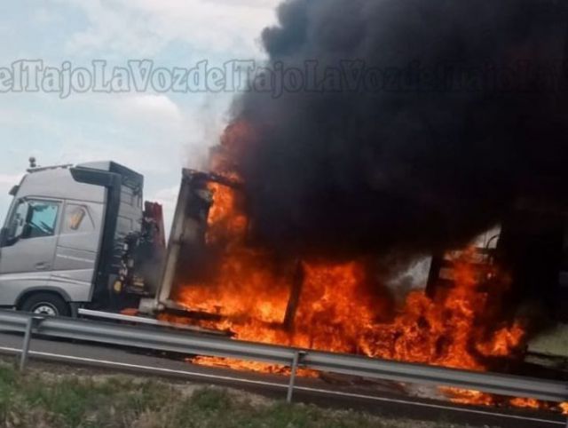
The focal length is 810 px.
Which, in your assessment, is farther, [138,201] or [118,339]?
[138,201]

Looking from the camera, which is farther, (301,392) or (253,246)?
(253,246)

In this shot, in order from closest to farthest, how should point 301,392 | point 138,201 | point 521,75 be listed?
point 301,392 → point 521,75 → point 138,201

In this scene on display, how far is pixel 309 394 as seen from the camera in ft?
29.1

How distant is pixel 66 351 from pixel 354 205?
4823mm

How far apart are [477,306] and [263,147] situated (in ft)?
13.4

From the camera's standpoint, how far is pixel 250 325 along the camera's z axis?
12.0m

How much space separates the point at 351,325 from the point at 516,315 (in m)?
2.39

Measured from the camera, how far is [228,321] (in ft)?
39.4

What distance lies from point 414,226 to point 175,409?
648 centimetres

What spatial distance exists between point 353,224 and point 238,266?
6.21 feet

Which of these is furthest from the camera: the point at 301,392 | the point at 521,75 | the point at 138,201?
the point at 138,201

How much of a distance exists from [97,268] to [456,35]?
6563 millimetres

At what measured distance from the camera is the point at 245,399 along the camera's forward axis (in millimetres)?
7684

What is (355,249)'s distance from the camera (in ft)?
40.8

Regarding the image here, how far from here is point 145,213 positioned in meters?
14.2

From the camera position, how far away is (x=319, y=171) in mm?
12500

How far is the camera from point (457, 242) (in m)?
12.0

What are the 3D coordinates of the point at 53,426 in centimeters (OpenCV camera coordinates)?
(-180, 166, 635)

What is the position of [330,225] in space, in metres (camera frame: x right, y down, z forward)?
(0.72, 0.17, 12.59)

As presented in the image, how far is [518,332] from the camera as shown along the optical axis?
11609 mm

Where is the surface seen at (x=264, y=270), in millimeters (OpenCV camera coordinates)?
(-289, 855, 12305)

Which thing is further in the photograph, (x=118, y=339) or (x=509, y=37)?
(x=509, y=37)
